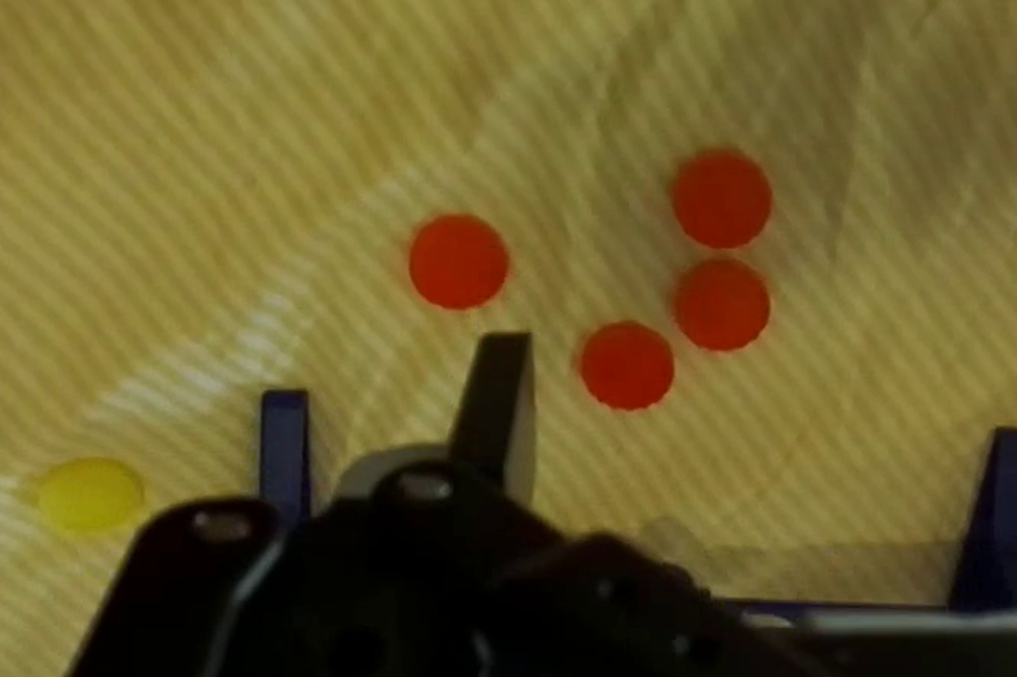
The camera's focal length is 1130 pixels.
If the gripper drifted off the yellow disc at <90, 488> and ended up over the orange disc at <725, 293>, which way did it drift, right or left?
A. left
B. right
B
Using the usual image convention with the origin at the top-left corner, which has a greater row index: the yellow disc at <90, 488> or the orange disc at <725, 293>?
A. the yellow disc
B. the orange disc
A
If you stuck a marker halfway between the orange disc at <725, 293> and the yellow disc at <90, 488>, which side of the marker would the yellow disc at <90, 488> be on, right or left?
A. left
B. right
A
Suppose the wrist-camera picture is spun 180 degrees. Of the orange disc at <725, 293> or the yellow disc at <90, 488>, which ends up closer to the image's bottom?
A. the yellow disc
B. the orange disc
B
